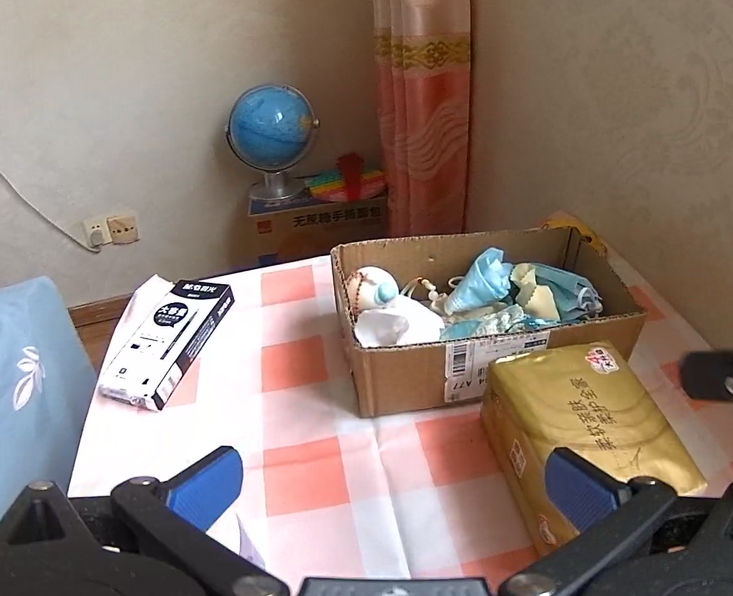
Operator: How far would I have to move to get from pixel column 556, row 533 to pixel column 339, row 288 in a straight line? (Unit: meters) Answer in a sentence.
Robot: The estimated distance from pixel column 339, row 288 to pixel column 556, row 533 is 0.225 metres.
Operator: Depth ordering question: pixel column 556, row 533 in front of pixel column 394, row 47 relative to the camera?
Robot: yes
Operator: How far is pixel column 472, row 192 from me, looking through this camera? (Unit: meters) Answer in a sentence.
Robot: Pixel column 472, row 192 sits 0.948 metres from the camera.
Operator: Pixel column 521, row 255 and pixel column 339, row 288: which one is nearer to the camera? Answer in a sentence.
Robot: Between pixel column 339, row 288 and pixel column 521, row 255, the nearer to the camera turns out to be pixel column 339, row 288.
